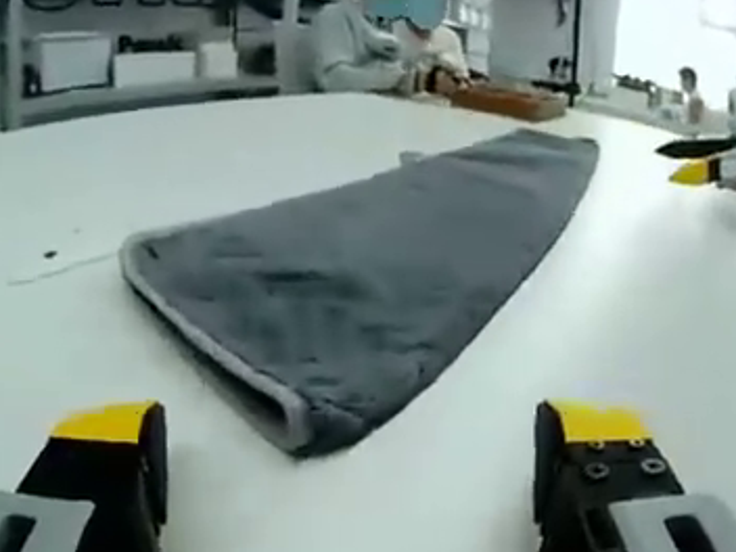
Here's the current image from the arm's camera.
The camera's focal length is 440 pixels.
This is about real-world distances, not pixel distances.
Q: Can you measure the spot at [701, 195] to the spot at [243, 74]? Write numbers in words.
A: two hundred sixty-five centimetres
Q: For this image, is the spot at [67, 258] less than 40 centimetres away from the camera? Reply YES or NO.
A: YES
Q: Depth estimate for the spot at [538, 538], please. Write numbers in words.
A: eleven centimetres
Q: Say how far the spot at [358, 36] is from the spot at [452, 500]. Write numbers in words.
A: one hundred fifty-nine centimetres
